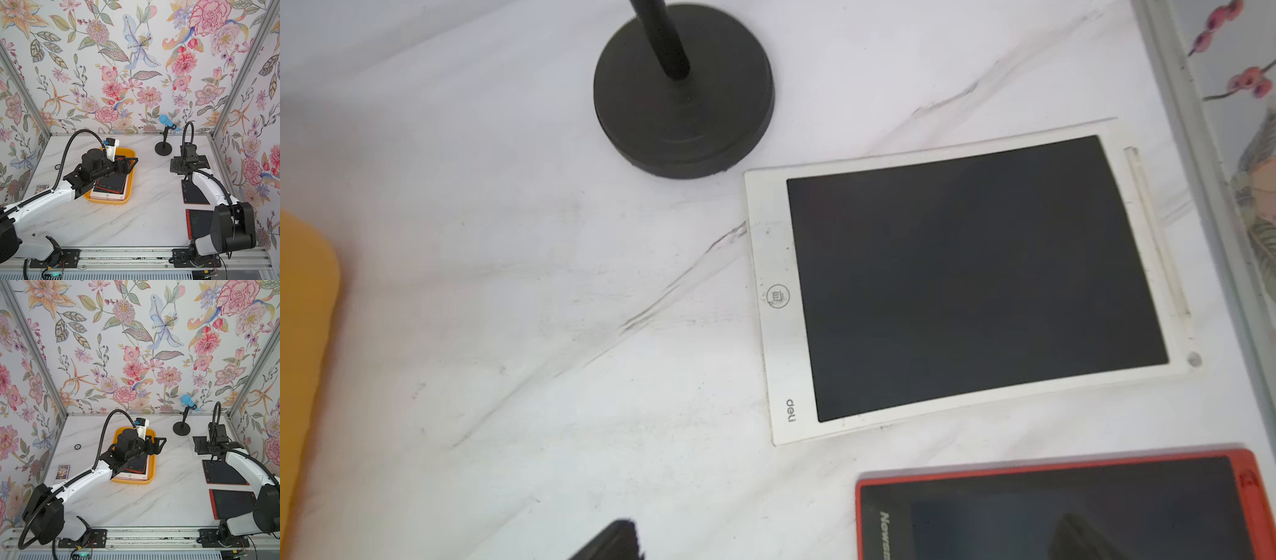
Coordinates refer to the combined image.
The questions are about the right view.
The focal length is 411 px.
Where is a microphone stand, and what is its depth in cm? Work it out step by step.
Location: (683, 93)
Opposite edges: (598, 61), (774, 92)
Size in pixels = sqrt((774 - 598)^2 + (92 - 61)^2) = 179 px
True size ≈ 11.4 cm
Distance from the camera = focal length * true size / size in pixels = 411 * 11.4 / 179 = 26.2 cm
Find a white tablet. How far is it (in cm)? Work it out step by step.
Location: (964, 278)
Opposite edges: (758, 309), (1164, 238)
Size in pixels = sqrt((1164 - 758)^2 + (309 - 238)^2) = 412 px
True size ≈ 26.1 cm
Distance from the camera = focal length * true size / size in pixels = 411 * 26.1 / 412 = 26.0 cm
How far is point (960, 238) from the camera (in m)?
0.257
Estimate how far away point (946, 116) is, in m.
0.277
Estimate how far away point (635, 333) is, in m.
0.236
